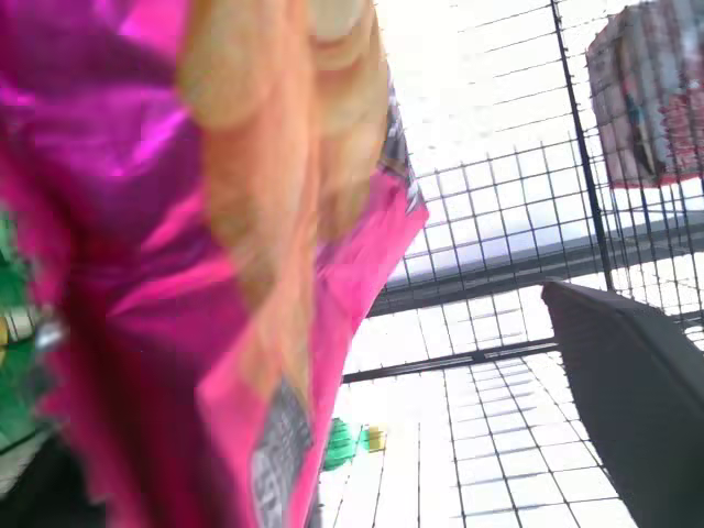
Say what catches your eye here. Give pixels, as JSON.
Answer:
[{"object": "bag", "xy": [164, 274]}]

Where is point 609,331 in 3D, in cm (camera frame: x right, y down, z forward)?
(4.5, 1.2, 7.4)

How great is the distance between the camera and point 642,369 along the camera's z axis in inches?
2.58

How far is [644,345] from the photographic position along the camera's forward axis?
0.07 m

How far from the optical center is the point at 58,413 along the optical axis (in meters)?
0.06

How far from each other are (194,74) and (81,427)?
51mm

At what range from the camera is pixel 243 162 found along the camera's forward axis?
72mm

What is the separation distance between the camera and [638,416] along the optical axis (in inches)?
2.66

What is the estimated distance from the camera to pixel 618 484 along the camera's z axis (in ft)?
0.24

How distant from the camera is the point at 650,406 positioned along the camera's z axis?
0.212 feet

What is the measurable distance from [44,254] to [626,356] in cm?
9.1

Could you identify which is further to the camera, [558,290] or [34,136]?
[558,290]

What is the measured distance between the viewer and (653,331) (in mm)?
67

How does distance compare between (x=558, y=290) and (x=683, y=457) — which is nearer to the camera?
(x=683, y=457)

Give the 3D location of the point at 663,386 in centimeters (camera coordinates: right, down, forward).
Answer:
(4.6, 1.8, 6.2)

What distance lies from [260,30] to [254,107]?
1.1 cm
